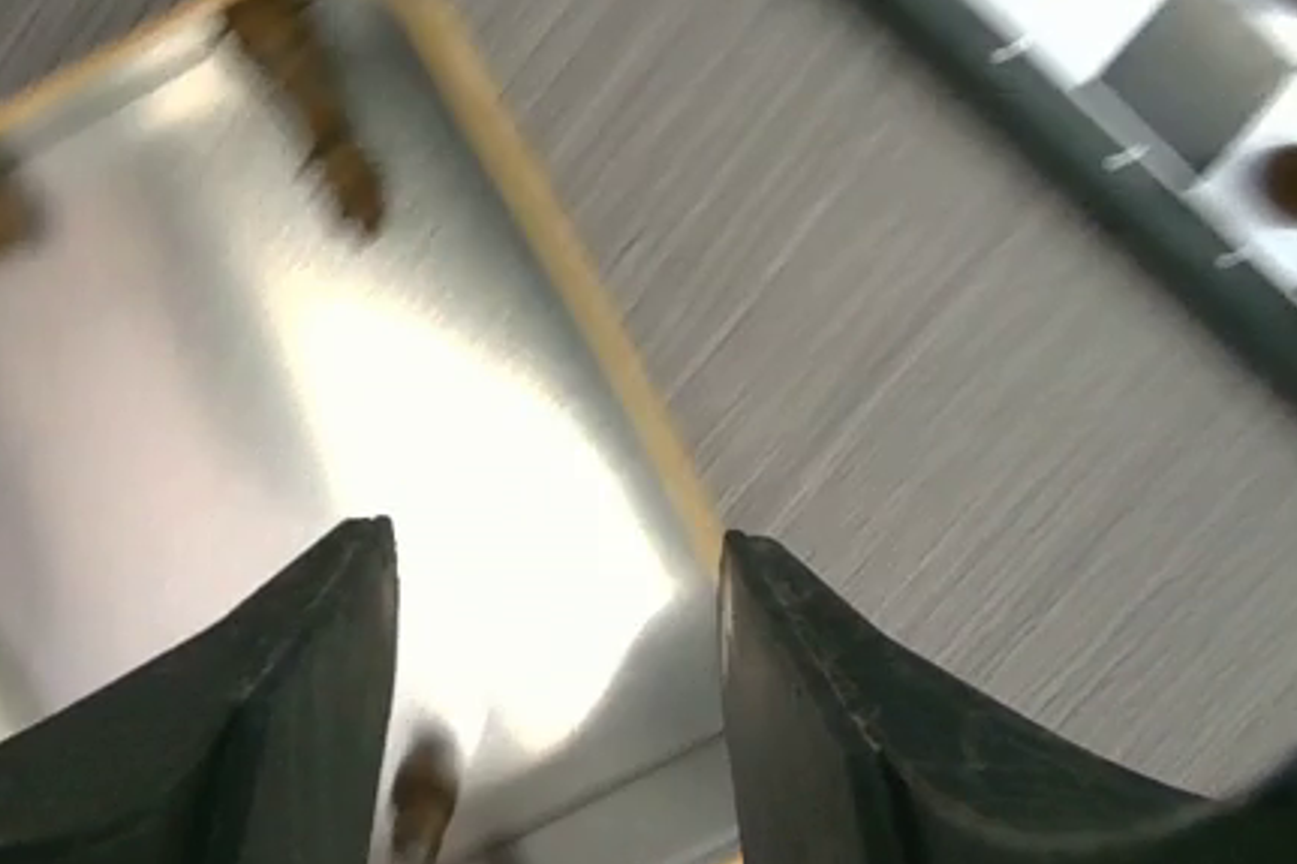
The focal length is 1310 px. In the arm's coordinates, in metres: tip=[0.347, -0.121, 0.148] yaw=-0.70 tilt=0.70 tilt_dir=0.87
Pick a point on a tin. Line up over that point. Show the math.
Tin: at (624, 368)
Going straight down, the gripper lands at: (555, 365)
Offset right in the picture: about 0.014 m
Offset up in the picture: about 0.000 m
Picture right, in the arm's axes = (cos(yaw), sin(yaw)) = (cos(-0.70), sin(-0.70)) = (0.765, -0.644)
Picture up, in the arm's axes = (-sin(yaw), cos(yaw)) = (0.644, 0.765)
Move = offset right * picture right + offset up * picture up = 0.014 * (0.765, -0.644) + 0.000 * (0.644, 0.765) = (0.011, -0.009) m
Goal = tip + move = (0.347, -0.121) + (0.011, -0.009) = (0.358, -0.130) m
Length of the move = sqrt(0.011^2 + (-0.009)^2) = 0.014 m
Lined up already (within 0.02 m)? 0.014 < 0.02, so yes
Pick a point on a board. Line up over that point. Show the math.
Board: at (1226, 305)
Going straight down, the gripper lands at: (555, 365)
Offset right in the picture: about 0.138 m
Offset up in the picture: about 0.015 m
Picture right, in the arm's axes = (cos(yaw), sin(yaw)) = (cos(-0.70), sin(-0.70)) = (0.765, -0.644)
Picture up, in the arm's axes = (-sin(yaw), cos(yaw)) = (0.644, 0.765)
Move = offset right * picture right + offset up * picture up = 0.138 * (0.765, -0.644) + 0.015 * (0.644, 0.765) = (0.115, -0.077) m
Goal = tip + move = (0.347, -0.121) + (0.115, -0.077) = (0.462, -0.198) m
Length of the move = sqrt(0.115^2 + (-0.077)^2) = 0.138 m
Lined up already (within 0.02 m)? 0.138 >= 0.02, so no
